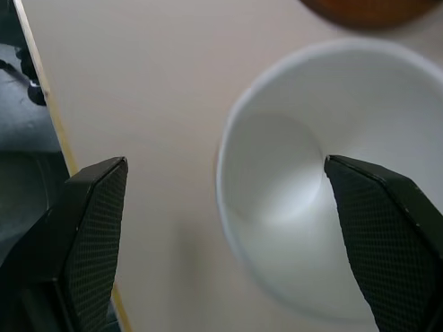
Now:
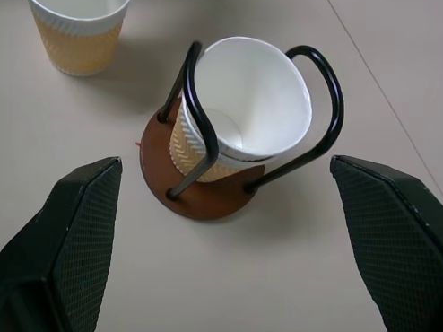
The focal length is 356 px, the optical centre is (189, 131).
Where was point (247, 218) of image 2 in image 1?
[425, 29]
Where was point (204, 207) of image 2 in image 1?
[361, 4]
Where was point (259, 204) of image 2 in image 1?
out of view
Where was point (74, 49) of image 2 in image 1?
out of view
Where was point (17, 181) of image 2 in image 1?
out of view
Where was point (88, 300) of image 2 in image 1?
on the gripper
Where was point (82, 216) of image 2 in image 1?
on the gripper
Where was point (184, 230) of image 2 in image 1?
[327, 37]
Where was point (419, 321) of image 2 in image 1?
on the gripper
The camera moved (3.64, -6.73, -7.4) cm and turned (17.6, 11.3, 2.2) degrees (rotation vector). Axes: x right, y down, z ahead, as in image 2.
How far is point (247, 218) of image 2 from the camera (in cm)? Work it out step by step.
Same point in image 1: (425, 29)
Lens distortion: small
Without the rotation = (425, 29) rotated by (-17.6, -11.3, -2.2) degrees = (326, 139)
Parallax in x = 326 - 247 = 79 px
Pixels from centre = 326 - 189 = 137 px
Depth = (focal length · move right - pixels from centre · move ahead) / parallax = (356 · 3.64 - 137 · (-7.4)) / 79 = (1295.84 - (-1013.8)) / 79 = 2309.64 / 79 = 29.2 cm
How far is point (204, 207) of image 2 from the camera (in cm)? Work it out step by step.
Same point in image 1: (361, 4)
Lens distortion: small
Without the rotation = (361, 4) rotated by (-17.6, -11.3, -2.2) degrees = (271, 119)
Parallax in y = 119 - 207 = -88 px
Pixels from centre = 119 - 131 = -12 px
Depth = (focal length · move down - pixels from centre · move ahead) / parallax = (356 · (-6.73) - (-12) · (-7.4)) / (-88) = (-2395.88 - 88.8) / (-88) = -2484.68 / (-88) = 28.2 cm
